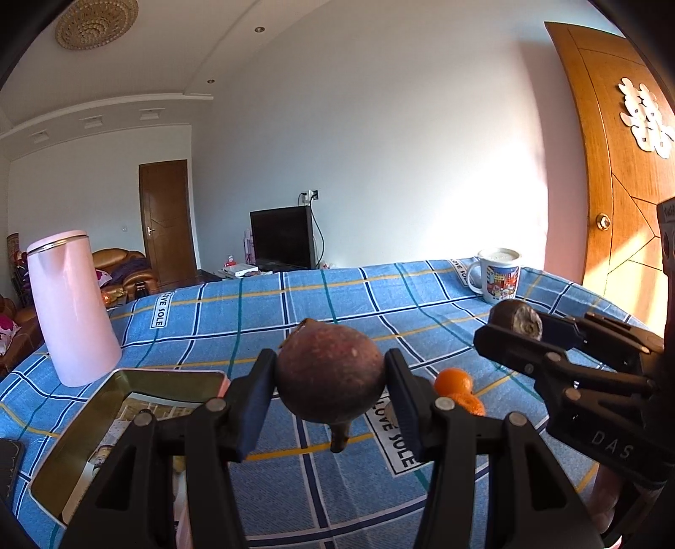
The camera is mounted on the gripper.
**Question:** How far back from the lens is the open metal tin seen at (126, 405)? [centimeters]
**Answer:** around 20.2 cm

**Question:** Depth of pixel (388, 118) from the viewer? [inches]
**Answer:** around 47.5 in

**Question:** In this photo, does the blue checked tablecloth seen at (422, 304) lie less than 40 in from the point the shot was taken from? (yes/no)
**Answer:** yes

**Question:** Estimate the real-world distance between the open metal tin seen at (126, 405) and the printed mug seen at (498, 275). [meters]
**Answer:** around 0.611 m

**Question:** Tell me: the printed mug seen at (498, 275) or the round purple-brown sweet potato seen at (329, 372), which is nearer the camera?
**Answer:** the round purple-brown sweet potato

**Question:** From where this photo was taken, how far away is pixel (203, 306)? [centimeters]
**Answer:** around 41.6 cm

